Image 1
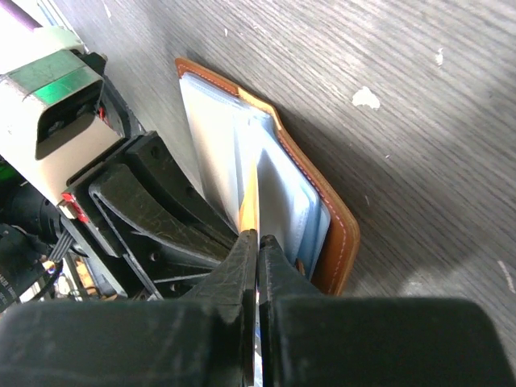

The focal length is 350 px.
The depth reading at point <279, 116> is fifteen centimetres.
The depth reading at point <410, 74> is nine centimetres.
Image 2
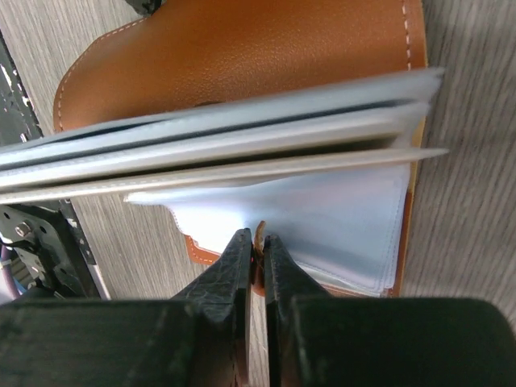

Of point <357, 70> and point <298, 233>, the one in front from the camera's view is point <357, 70>.
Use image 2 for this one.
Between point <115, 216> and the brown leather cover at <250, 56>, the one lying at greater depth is point <115, 216>.
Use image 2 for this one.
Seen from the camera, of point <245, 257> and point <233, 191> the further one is point <233, 191>.
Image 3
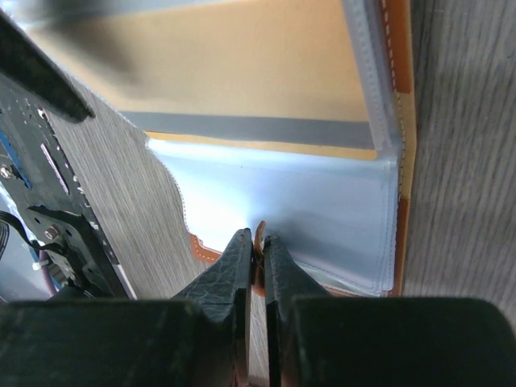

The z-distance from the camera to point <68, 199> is twenty-five centimetres.
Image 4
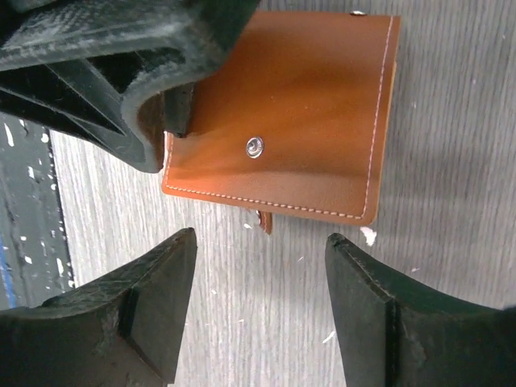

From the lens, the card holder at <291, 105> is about fourteen centimetres away.
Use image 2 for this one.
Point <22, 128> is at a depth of twenty centimetres.
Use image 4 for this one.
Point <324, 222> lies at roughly seventeen centimetres from the camera.
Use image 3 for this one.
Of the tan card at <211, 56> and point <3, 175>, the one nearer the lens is the tan card at <211, 56>.
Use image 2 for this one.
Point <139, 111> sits ten centimetres from the camera.
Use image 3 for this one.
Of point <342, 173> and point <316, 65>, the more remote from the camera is point <342, 173>.
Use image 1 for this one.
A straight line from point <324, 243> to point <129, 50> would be twenty-four centimetres long.
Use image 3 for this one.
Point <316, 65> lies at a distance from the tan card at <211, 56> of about three centimetres.
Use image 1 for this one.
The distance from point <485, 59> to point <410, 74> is two centimetres.
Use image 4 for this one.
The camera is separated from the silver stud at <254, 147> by fifteen centimetres.
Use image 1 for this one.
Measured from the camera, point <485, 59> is eight centimetres away.
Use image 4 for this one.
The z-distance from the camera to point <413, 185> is sixteen centimetres.
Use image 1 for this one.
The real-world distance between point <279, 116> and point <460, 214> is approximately eight centimetres.
